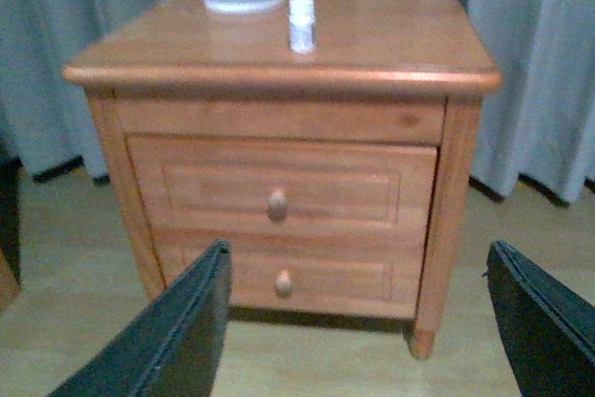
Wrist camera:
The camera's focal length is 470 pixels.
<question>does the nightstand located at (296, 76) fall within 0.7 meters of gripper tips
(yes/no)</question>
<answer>yes</answer>
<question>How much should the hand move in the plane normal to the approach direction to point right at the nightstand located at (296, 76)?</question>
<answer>left by 0.033 meters; down by 0.113 meters</answer>
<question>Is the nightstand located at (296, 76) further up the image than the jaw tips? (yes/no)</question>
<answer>yes</answer>
